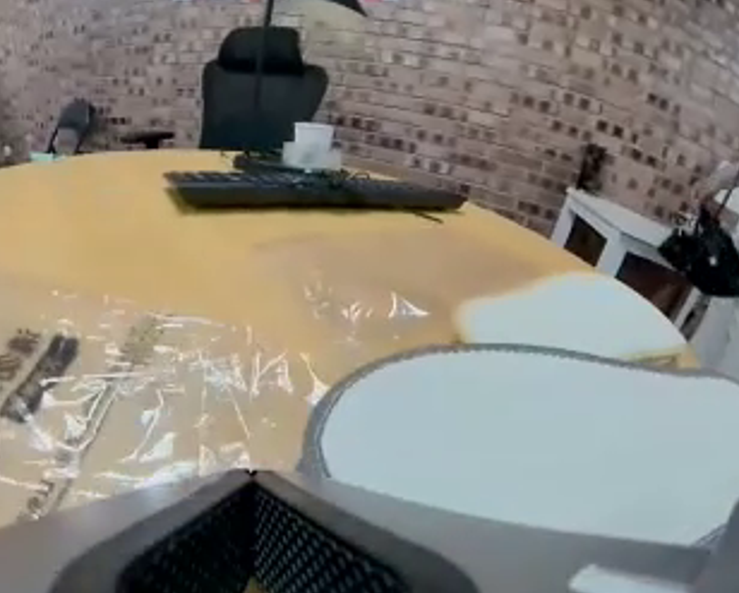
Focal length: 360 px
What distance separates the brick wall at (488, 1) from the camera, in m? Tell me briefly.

The camera is 1.32 meters from the brick wall at (488, 1).

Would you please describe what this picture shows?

A wrist or gripper camera looks across a yellowish wooden table holding crinkled clear plastic, a white item with a grey edge, a black keyboard and a white cup, with a black office chair and a brick wall behind.

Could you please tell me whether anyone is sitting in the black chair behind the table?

No, it's empty

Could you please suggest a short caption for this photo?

Cluttered table by a brick wall

